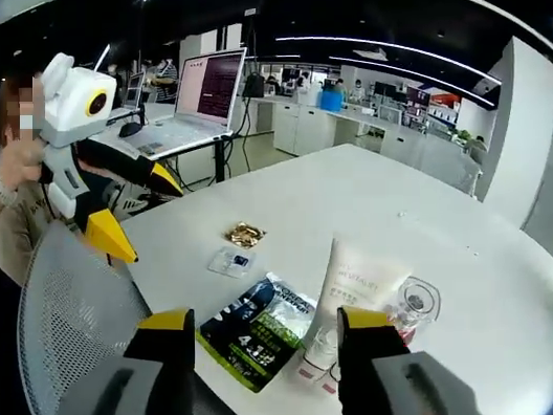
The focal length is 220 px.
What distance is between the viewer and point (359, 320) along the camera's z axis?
87 millimetres

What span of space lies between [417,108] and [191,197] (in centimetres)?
489.9

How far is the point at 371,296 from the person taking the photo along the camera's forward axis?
14.0cm

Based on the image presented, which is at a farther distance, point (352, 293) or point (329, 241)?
point (329, 241)

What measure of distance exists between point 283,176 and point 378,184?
331 mm

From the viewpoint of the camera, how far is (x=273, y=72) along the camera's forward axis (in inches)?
184.23

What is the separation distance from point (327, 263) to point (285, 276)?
8.2 centimetres

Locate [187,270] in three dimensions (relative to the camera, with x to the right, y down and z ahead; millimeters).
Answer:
(-143, 103, 328)

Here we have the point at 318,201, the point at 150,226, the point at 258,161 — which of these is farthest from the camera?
the point at 258,161

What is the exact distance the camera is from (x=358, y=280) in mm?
142

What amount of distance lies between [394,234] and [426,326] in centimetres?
24.8

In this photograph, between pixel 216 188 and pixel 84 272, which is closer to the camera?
pixel 84 272

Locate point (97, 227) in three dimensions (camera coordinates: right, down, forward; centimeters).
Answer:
(-13.0, 1.4, 12.2)

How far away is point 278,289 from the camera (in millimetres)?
315

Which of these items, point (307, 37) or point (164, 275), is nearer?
point (164, 275)

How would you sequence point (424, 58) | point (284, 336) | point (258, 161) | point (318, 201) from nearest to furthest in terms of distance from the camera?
1. point (284, 336)
2. point (318, 201)
3. point (258, 161)
4. point (424, 58)

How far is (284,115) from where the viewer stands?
295.1cm

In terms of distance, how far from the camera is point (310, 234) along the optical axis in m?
0.44

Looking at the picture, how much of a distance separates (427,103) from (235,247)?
4.98m

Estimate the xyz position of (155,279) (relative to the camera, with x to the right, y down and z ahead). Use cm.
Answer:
(-19.2, 11.4, 30.2)

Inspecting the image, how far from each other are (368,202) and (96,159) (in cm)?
60.5

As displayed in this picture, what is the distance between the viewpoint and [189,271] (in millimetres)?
327

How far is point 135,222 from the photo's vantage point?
0.41 metres
